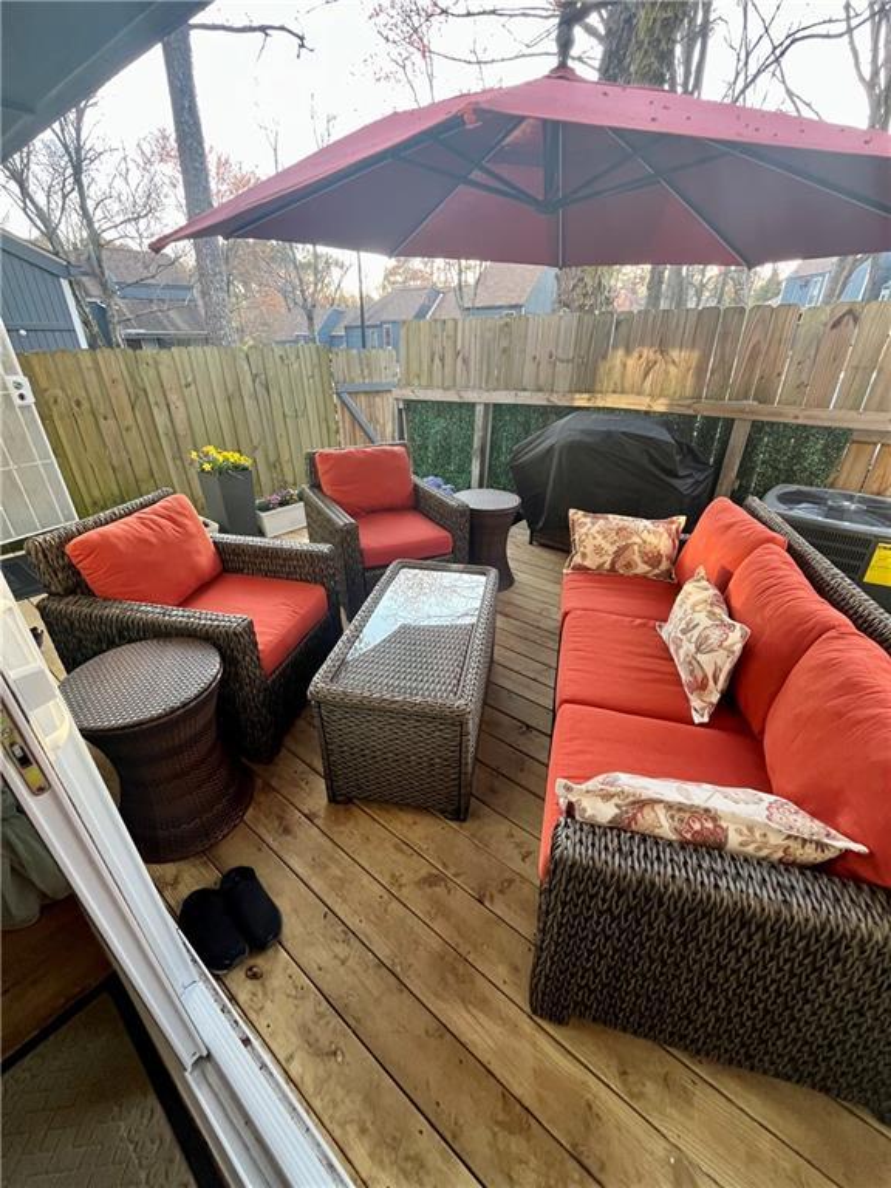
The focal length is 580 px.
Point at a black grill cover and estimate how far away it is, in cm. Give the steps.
Position in the image: (607, 472)
Opposite edges: (514, 475), (712, 469)
Size in the image = √((712 − 514)² + (475 − 469)²) = 198 px
Actual size ≈ 95.1 cm
Depth = focal length × actual size / size in the image = 580 × 95.1 / 198 = 278.6 cm
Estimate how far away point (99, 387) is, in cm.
303.7
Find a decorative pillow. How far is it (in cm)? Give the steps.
Position in the image: (706, 815)
Opposite edges: (557, 788), (867, 850)
Size in the image = √((867 − 557)² + (850 − 788)²) = 316 px
Actual size ≈ 56.9 cm
Depth = focal length × actual size / size in the image = 580 × 56.9 / 316 = 104.4 cm
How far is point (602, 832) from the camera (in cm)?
105.1
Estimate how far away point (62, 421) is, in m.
2.956
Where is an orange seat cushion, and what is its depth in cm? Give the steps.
Position in the image: (644, 755)
Opposite edges: (551, 761), (761, 752)
Size in the image = √((761 − 551)² + (761 − 752)²) = 210 px
Actual size ≈ 49.2 cm
Depth = focal length × actual size / size in the image = 580 × 49.2 / 210 = 135.9 cm
